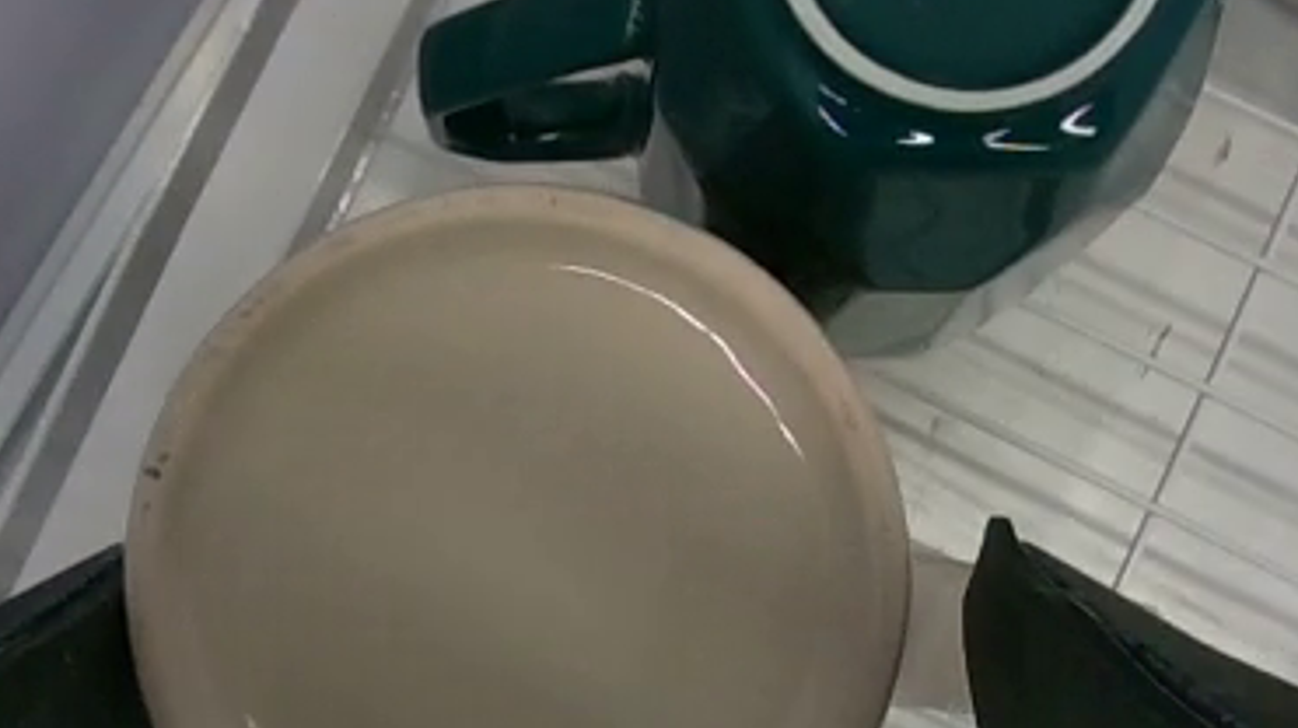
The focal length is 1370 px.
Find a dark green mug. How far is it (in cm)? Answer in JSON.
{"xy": [918, 22], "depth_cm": 15.3}
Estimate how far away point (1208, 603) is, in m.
0.299
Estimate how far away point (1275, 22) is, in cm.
30.4
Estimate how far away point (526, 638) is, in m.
0.128
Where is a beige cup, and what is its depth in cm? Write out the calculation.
Location: (523, 530)
Edge pixels: (136, 655), (898, 503)
Size in the image = √((898 − 136)² + (655 − 503)²) = 777 px
Real size ≈ 7.4 cm
Distance = focal length × real size / size in the image = 1370 × 7.4 / 777 = 13.0 cm
